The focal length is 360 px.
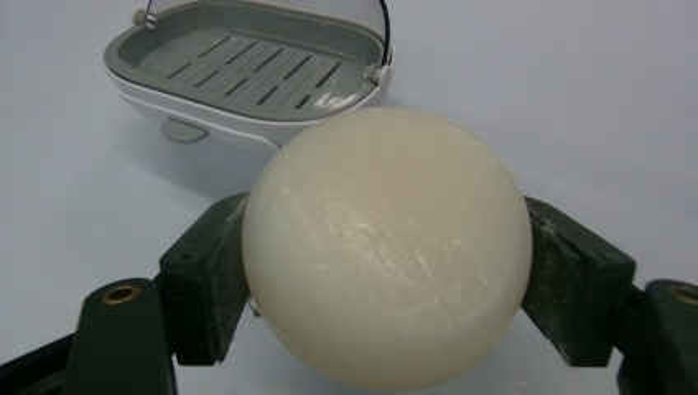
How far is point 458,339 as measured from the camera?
6.4 centimetres

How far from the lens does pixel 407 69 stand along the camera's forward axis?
8.11 inches

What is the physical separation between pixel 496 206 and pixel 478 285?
0.059ft

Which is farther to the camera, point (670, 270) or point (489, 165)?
point (670, 270)

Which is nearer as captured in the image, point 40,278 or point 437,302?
point 437,302

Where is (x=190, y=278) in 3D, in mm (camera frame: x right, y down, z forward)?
(-29, 15, 65)

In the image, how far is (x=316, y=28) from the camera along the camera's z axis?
0.572ft

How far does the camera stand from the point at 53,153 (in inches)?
8.05

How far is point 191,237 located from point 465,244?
5.5 cm

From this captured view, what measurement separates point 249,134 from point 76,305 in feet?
0.36

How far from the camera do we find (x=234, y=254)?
8.1cm

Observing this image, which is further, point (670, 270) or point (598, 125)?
point (598, 125)

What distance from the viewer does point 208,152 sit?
19.2 cm

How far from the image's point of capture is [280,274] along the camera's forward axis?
2.79 inches

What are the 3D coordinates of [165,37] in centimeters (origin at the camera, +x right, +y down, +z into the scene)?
(-9.3, -8.2, 18.1)

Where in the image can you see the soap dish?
(249, 69)

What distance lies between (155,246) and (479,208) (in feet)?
0.50

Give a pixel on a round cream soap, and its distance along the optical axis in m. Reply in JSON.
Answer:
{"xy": [387, 247], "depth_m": 0.069}

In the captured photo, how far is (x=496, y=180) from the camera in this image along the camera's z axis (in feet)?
0.26
